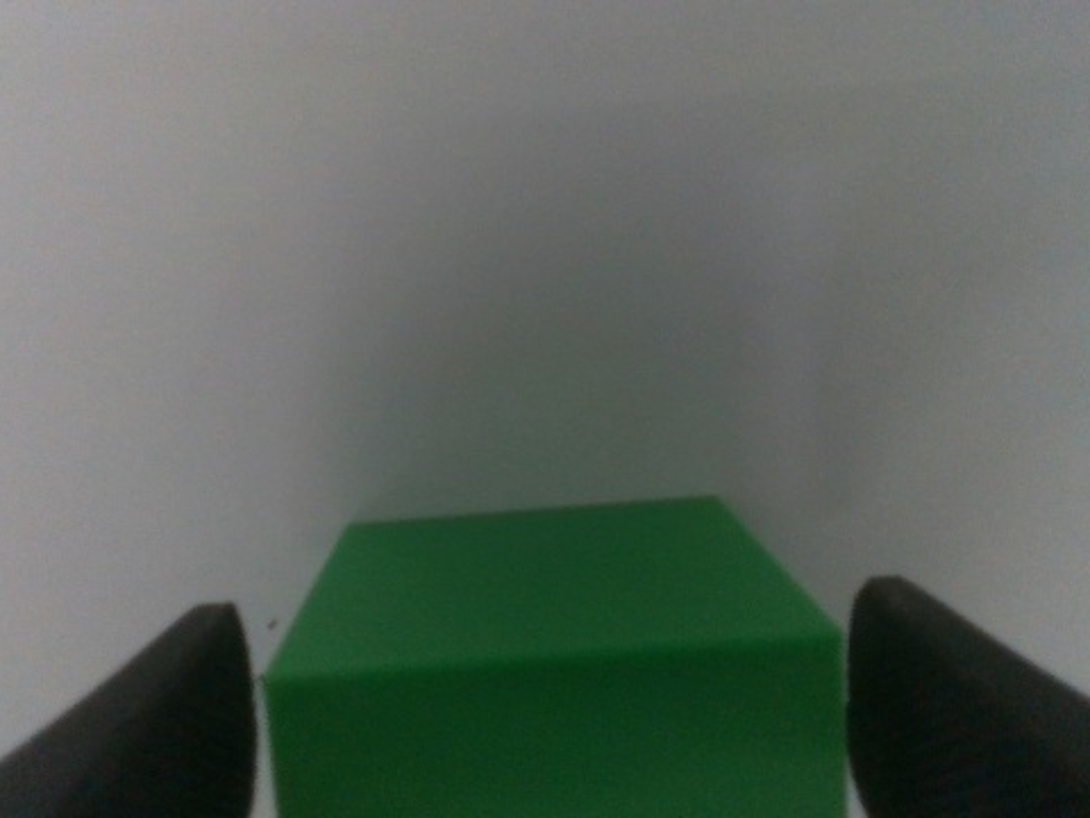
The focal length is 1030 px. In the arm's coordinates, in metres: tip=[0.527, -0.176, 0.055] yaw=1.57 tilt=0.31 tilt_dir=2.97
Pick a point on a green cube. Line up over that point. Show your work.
Green cube: at (557, 662)
Where the gripper would land: (568, 661)
Offset right in the picture ~ -0.003 m
Offset up in the picture ~ 0.007 m
Picture right, in the arm's axes = (cos(yaw), sin(yaw)) = (cos(1.57), sin(1.57)) = (0.001, 1.000)
Picture up, in the arm's axes = (-sin(yaw), cos(yaw)) = (-1.000, 0.001)
Move = offset right * picture right + offset up * picture up = -0.003 * (0.001, 1.000) + 0.007 * (-1.000, 0.001) = (-0.007, -0.003) m
New position = tip + move = (0.527, -0.176) + (-0.007, -0.003) = (0.520, -0.179) m
Length of the move = sqrt((-0.007)**2 + (-0.003)**2) = 0.008 m
Lined up before the move (within 0.02 m)? 0.008 < 0.02, so yes
